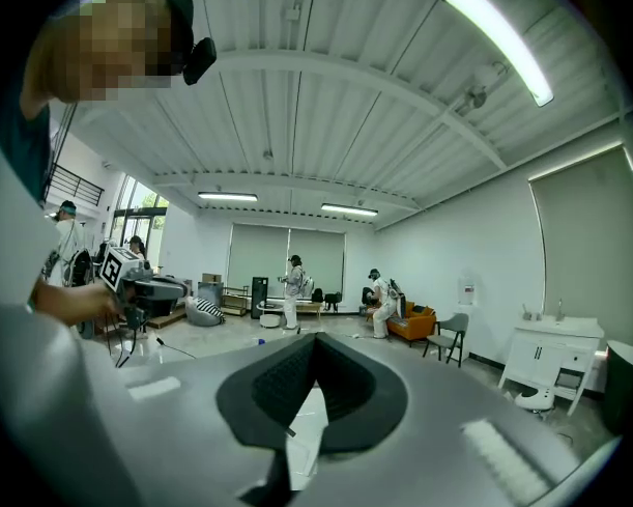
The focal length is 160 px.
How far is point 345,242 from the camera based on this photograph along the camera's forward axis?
507.2cm

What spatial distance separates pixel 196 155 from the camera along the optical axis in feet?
6.348

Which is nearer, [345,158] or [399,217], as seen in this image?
[345,158]

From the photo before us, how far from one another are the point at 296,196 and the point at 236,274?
116.37 inches

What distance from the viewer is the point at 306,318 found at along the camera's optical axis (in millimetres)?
4230

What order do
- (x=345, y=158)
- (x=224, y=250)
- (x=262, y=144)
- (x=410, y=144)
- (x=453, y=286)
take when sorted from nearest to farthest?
(x=410, y=144) < (x=262, y=144) < (x=345, y=158) < (x=453, y=286) < (x=224, y=250)

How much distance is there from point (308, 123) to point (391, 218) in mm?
3524

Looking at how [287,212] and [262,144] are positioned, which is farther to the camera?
[287,212]

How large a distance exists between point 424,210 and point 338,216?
2.435m

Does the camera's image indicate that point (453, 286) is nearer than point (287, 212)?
Yes

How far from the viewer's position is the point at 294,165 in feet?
7.831

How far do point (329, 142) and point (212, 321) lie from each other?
395.6 centimetres

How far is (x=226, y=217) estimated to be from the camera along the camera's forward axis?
448.2 cm

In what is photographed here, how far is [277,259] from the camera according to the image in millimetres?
4757

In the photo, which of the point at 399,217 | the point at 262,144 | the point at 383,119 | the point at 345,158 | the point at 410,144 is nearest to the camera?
the point at 383,119

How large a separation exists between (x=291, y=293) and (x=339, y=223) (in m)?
2.851

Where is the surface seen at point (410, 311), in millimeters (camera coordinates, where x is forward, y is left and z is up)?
(3210, -2191, -1340)

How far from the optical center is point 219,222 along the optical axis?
4431 mm

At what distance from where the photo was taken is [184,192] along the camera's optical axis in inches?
122.78

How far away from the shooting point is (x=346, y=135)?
1.698 meters

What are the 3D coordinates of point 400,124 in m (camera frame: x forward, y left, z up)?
(1.409, -0.978, 1.499)

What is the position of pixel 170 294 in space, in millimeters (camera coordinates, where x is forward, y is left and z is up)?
(263, 320, -90)

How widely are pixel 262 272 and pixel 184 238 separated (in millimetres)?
2817
